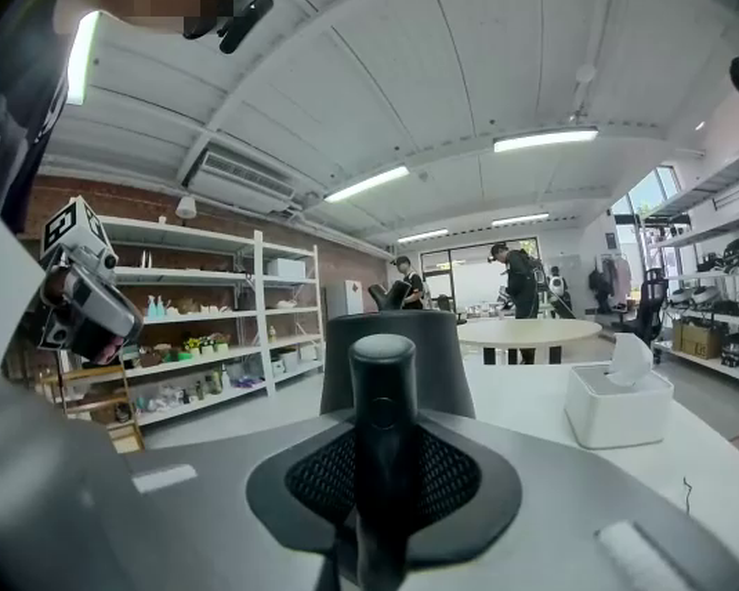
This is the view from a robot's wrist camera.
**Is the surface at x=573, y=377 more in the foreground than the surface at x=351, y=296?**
yes

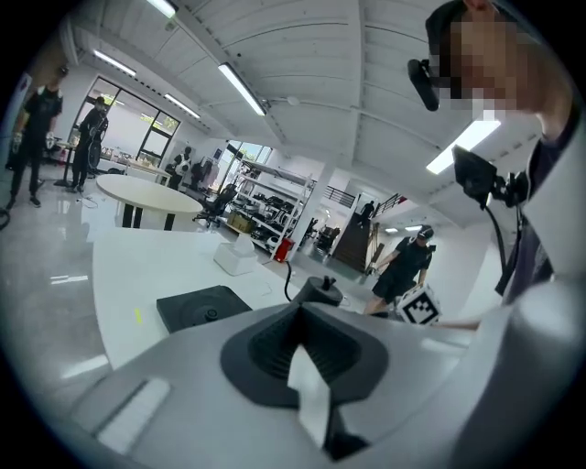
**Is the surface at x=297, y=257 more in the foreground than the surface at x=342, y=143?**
no

